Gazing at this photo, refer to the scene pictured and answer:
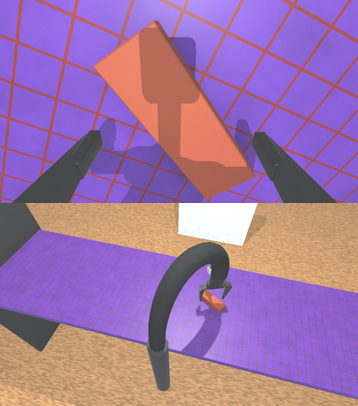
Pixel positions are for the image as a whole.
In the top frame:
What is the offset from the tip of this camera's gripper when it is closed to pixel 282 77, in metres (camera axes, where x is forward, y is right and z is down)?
(0.019, 0.079, -0.042)

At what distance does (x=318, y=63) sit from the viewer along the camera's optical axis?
0.139m

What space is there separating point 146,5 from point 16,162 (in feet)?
0.586

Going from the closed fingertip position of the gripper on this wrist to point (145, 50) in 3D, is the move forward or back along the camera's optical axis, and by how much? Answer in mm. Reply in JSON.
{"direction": "back", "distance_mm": 18}

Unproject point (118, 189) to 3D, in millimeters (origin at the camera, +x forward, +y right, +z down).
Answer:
(185, -59, 86)

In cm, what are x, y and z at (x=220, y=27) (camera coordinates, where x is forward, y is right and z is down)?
(12.8, 2.8, -5.0)

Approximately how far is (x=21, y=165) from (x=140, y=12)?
172mm

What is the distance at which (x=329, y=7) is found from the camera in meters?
0.124

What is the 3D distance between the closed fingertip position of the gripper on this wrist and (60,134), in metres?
0.106

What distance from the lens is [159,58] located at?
10.7 centimetres

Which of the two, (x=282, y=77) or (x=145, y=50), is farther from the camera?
(x=282, y=77)

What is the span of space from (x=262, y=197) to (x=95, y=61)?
0.661ft

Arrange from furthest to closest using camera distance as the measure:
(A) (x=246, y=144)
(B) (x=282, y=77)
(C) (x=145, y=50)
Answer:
1. (A) (x=246, y=144)
2. (B) (x=282, y=77)
3. (C) (x=145, y=50)

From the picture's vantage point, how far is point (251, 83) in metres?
0.144

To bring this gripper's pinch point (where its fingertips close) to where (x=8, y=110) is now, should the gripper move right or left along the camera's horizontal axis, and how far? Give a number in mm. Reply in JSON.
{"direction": "left", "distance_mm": 134}

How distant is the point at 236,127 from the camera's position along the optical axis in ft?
0.521

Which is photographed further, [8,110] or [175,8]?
[8,110]

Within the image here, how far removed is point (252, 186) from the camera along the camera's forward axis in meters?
0.185

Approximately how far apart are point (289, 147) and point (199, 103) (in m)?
0.107

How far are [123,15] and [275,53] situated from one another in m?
0.109

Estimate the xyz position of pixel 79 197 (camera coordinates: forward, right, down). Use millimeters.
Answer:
(188, -100, 96)

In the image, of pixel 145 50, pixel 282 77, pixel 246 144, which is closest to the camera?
pixel 145 50

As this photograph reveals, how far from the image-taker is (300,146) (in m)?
0.168

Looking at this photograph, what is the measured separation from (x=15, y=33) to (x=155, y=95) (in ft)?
0.348

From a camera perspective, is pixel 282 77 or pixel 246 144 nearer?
pixel 282 77

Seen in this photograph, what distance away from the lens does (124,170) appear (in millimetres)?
175

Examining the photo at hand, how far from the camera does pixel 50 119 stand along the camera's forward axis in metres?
0.153
